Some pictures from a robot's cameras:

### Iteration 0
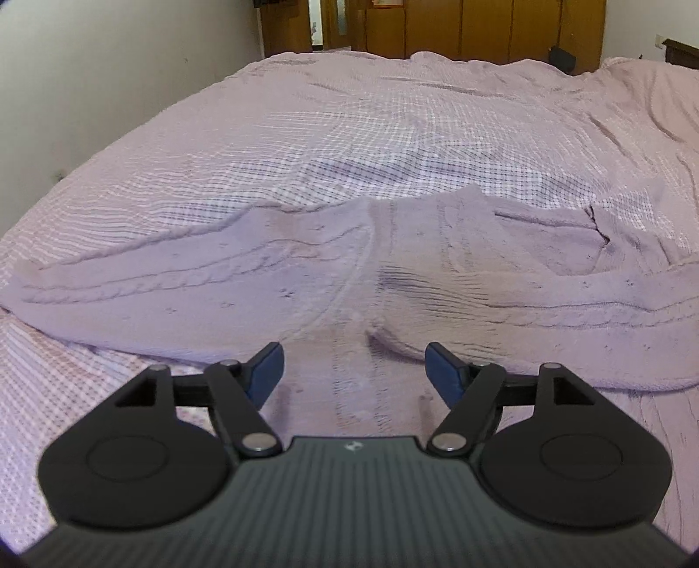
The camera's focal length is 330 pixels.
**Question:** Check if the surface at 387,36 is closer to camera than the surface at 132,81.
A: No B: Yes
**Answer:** A

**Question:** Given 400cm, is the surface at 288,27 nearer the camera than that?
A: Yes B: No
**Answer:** A


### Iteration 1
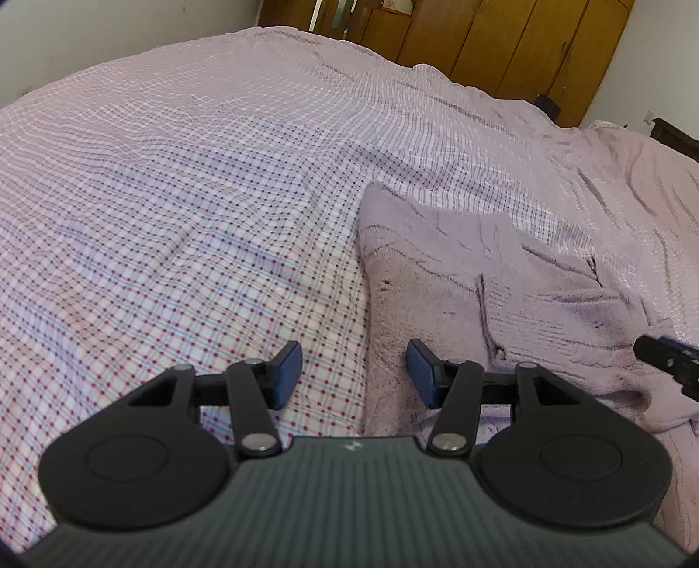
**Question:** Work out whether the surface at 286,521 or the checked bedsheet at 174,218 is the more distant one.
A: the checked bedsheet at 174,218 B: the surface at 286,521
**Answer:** A

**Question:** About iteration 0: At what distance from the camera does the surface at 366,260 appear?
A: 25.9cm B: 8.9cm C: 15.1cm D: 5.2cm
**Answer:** A

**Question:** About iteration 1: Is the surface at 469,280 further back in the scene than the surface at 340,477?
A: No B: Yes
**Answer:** B

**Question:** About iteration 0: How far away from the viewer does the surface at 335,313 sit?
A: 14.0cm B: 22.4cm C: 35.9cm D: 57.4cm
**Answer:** B

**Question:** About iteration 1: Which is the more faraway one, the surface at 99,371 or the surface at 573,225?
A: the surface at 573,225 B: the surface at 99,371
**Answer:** A

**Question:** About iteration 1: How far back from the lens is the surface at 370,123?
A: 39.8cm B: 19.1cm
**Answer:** A

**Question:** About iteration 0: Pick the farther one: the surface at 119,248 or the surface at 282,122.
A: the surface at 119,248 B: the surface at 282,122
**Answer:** B

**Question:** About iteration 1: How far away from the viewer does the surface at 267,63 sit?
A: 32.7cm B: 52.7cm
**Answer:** B

